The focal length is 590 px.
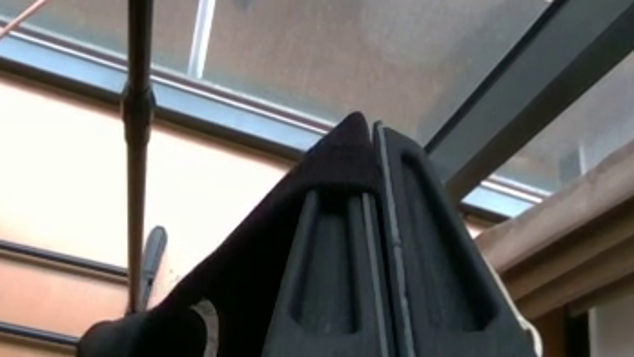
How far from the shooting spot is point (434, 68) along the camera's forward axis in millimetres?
1255

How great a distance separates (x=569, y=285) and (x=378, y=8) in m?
0.70

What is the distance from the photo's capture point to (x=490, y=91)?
1190mm

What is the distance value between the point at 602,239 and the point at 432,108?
48.0 centimetres

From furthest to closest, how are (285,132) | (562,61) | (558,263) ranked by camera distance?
1. (285,132)
2. (558,263)
3. (562,61)

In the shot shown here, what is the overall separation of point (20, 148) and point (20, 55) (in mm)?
221

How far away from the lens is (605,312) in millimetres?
1359

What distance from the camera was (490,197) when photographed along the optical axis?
1529mm

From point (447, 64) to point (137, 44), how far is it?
0.88 meters

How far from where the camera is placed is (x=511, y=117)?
42.43 inches

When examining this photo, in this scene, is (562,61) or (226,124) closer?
(562,61)

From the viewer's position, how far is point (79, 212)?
1290 millimetres

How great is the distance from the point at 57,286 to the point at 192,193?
347 mm

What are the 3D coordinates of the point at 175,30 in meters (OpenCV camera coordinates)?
(-0.313, -0.330, 1.317)

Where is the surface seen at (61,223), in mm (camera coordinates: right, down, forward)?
(-546, 95, 1270)

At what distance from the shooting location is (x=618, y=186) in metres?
0.97

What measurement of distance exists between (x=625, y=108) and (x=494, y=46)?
290 mm

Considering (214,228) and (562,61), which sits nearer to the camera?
(562,61)

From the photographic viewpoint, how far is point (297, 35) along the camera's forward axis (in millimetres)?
1253

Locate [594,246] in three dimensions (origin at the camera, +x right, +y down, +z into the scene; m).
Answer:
(0.518, 0.127, 1.096)

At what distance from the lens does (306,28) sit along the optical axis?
123.1cm

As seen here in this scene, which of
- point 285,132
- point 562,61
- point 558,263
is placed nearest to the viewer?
point 562,61

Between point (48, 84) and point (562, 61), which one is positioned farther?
point (48, 84)
